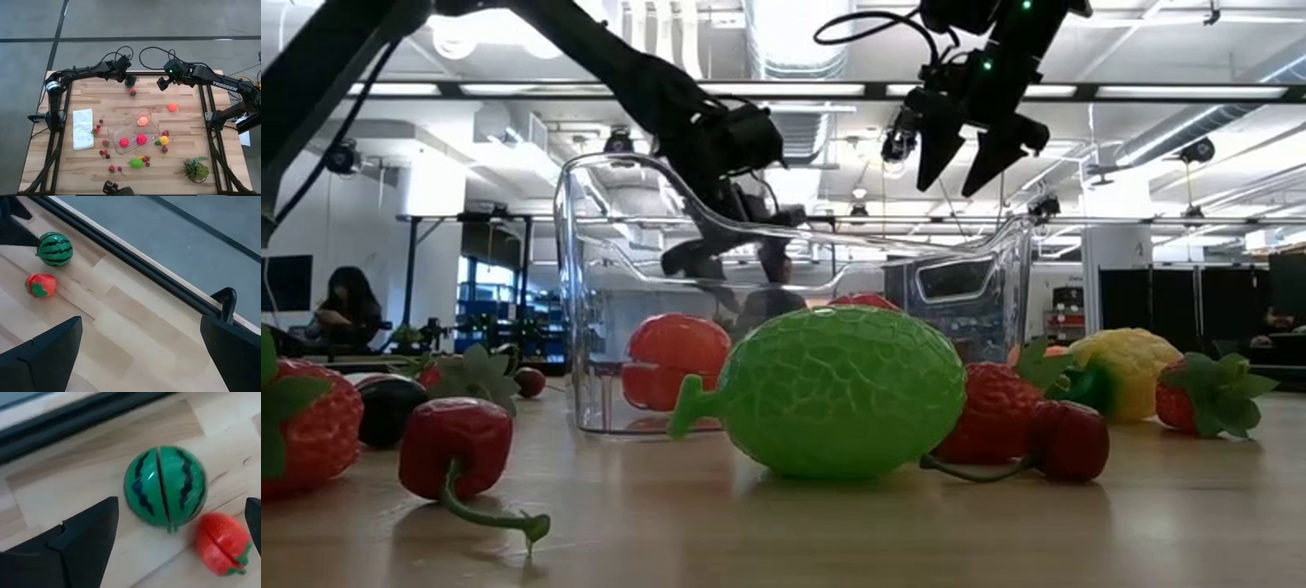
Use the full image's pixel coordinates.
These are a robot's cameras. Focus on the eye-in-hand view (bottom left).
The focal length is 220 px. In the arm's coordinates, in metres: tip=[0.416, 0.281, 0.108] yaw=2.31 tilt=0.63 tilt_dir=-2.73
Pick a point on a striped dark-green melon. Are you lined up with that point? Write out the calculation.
Striped dark-green melon: at (166, 485)
Spot straight below the gripper: (167, 509)
Offset right in the picture ~ -0.001 m
Offset up in the picture ~ 0.015 m
Picture right, in the arm's axes = (cos(yaw), sin(yaw)) = (cos(2.31), sin(2.31)) = (-0.674, 0.739)
Picture up, in the arm's axes = (-sin(yaw), cos(yaw)) = (-0.739, -0.674)
Move = offset right * picture right + offset up * picture up = -0.001 * (-0.674, 0.739) + 0.015 * (-0.739, -0.674) = (-0.010, -0.011) m
Target = tip + move = (0.416, 0.281) + (-0.010, -0.011) = (0.406, 0.270) m
Length of the move = sqrt((-0.010)**2 + (-0.011)**2) = 0.015 m
Lined up (within 0.02 m)? 0.015 < 0.02, so yes
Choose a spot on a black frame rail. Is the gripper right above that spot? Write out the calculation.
Black frame rail: at (114, 405)
Spot straight below the gripper: (167, 509)
Offset right in the picture ~ -0.037 m
Offset up in the picture ~ 0.087 m
Picture right, in the arm's axes = (cos(yaw), sin(yaw)) = (cos(2.31), sin(2.31)) = (-0.674, 0.739)
Picture up, in the arm's axes = (-sin(yaw), cos(yaw)) = (-0.739, -0.674)
Move = offset right * picture right + offset up * picture up = -0.037 * (-0.674, 0.739) + 0.087 * (-0.739, -0.674) = (-0.039, -0.086) m
Target = tip + move = (0.416, 0.281) + (-0.039, -0.086) = (0.377, 0.195) m
Length of the move = sqrt((-0.039)**2 + (-0.086)**2) = 0.094 m
Lined up (within 0.02 m)? 0.094 >= 0.02, so no
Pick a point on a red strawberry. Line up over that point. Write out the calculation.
Red strawberry: at (221, 542)
Spot straight below the gripper: (167, 509)
Offset right in the picture ~ 0.048 m
Offset up in the picture ~ -0.023 m
Picture right, in the arm's axes = (cos(yaw), sin(yaw)) = (cos(2.31), sin(2.31)) = (-0.674, 0.739)
Picture up, in the arm's axes = (-sin(yaw), cos(yaw)) = (-0.739, -0.674)
Move = offset right * picture right + offset up * picture up = 0.048 * (-0.674, 0.739) + (-0.023) * (-0.739, -0.674) = (-0.015, 0.051) m
Target = tip + move = (0.416, 0.281) + (-0.015, 0.051) = (0.401, 0.332) m
Length of the move = sqrt((-0.015)**2 + 0.051**2) = 0.053 m
Lined up before the move (within 0.02 m)? 0.053 >= 0.02, so no
